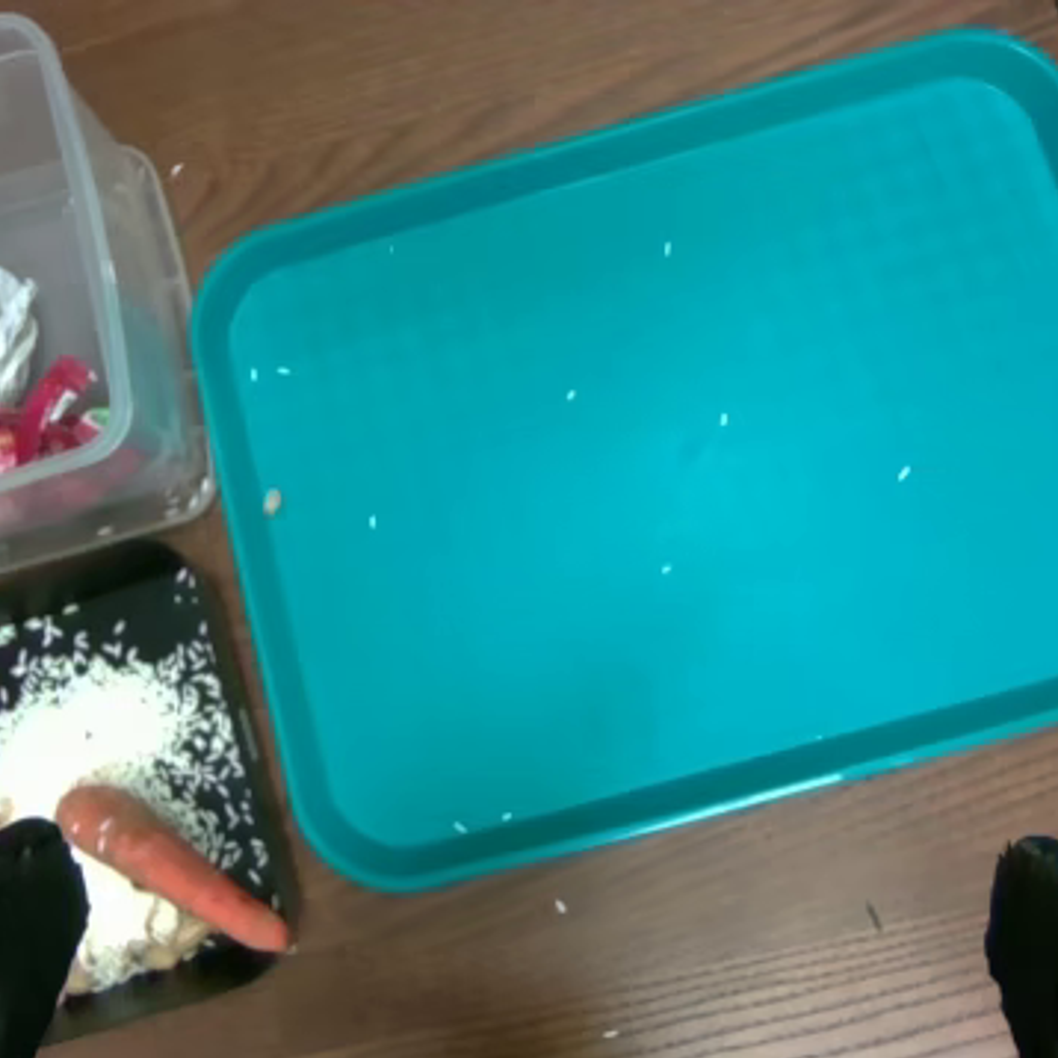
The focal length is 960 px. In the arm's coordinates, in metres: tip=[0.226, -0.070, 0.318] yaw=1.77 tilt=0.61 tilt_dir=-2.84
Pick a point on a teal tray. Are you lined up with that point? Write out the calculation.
Teal tray: pixel (695, 397)
Spot straight below the gripper: (583, 723)
Error right in the picture ≈ 0.049 m
Error up in the picture ≈ 0.144 m
Picture right, in the arm's axes = (cos(yaw), sin(yaw)) = (cos(1.77), sin(1.77)) = (-0.198, 0.980)
Picture up, in the arm's axes = (-sin(yaw), cos(yaw)) = (-0.980, -0.198)
Move = error right · picture right + error up · picture up = 0.049 · (-0.198, 0.980) + 0.144 · (-0.980, -0.198) = (-0.151, 0.020) m
New position = tip + move = (0.226, -0.070) + (-0.151, 0.020) = (0.075, -0.050) m
Length of the move = √((-0.151)² + 0.020²) = 0.152 m
Lined up (within 0.02 m)? 0.152 ≥ 0.02, so no
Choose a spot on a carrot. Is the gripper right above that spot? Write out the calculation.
Carrot: pixel (125, 837)
Spot straight below the gripper: (583, 723)
Error right in the picture ≈ -0.186 m
Error up in the picture ≈ -0.048 m
Picture right, in the arm's axes = (cos(yaw), sin(yaw)) = (cos(1.77), sin(1.77)) = (-0.198, 0.980)
Picture up, in the arm's axes = (-sin(yaw), cos(yaw)) = (-0.980, -0.198)
Move = error right · picture right + error up · picture up = -0.186 · (-0.198, 0.980) + (-0.048) · (-0.980, -0.198) = (0.084, -0.173) m
New position = tip + move = (0.226, -0.070) + (0.084, -0.173) = (0.310, -0.243) m
Length of the move = √(0.084² + (-0.173)²) = 0.192 m
Lined up (within 0.02 m)? 0.192 ≥ 0.02, so no
